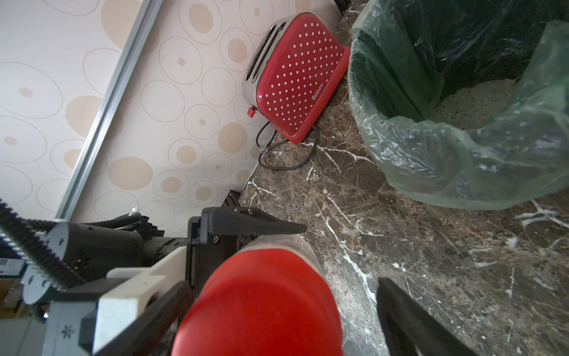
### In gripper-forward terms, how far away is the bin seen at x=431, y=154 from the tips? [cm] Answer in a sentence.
To be level with the bin seen at x=431, y=154, the gripper must still advance 7.1 centimeters.

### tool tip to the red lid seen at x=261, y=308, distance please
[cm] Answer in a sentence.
From the end effector fingertips to the red lid seen at x=261, y=308 it is 2.5 centimeters.

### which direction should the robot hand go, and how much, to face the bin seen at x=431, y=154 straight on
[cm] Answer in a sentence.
Pointing the fingers straight at the bin seen at x=431, y=154 calls for a shift of 10.4 centimeters to the right and 3.8 centimeters up.

